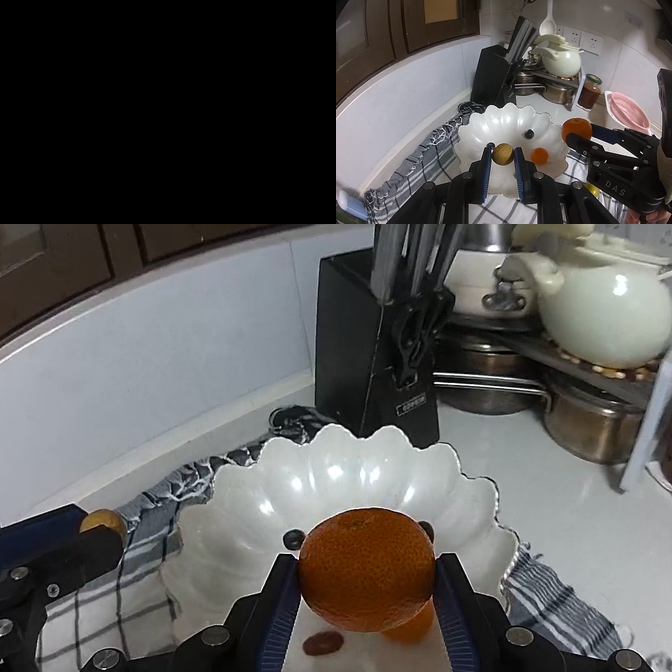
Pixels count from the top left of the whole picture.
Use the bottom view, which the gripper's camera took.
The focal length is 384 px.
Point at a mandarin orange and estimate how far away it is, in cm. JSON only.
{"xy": [365, 569], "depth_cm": 10.8}
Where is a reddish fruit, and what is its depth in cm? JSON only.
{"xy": [322, 643], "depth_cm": 26.9}
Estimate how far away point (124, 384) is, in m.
0.381
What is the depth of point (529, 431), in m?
0.478
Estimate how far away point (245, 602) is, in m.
0.092
